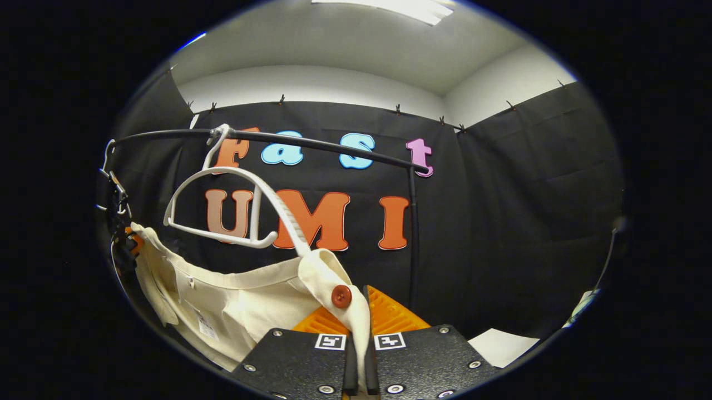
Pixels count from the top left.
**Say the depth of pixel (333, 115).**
1003 millimeters

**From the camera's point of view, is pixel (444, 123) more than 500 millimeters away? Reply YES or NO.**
YES

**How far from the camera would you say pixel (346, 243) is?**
842 millimeters

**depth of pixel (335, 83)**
1543 millimeters

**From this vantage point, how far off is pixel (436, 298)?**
844 millimeters

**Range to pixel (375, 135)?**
1033 millimeters

